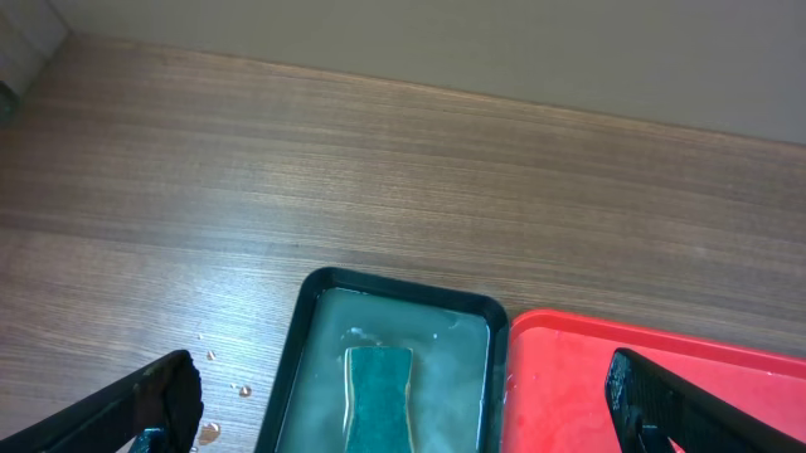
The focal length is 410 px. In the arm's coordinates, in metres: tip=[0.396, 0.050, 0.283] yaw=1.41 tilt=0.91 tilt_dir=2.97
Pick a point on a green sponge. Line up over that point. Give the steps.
Green sponge: at (375, 365)
Going straight down, the gripper lands at: (393, 409)
Gap right in the picture ≈ -0.015 m
Gap up in the picture ≈ 0.034 m
Picture right, in the arm's axes = (cos(yaw), sin(yaw)) = (cos(1.41), sin(1.41)) = (0.160, 0.987)
Picture up, in the arm's axes = (-sin(yaw), cos(yaw)) = (-0.987, 0.160)
Move = gap right * picture right + gap up * picture up = -0.015 * (0.160, 0.987) + 0.034 * (-0.987, 0.160) = (-0.036, -0.009) m
Goal = tip + move = (0.396, 0.050) + (-0.036, -0.009) = (0.360, 0.041) m
Distance to move = sqrt((-0.036)^2 + (-0.009)^2) = 0.037 m
Already lined up (within 0.02 m)? 0.037 >= 0.02, so no
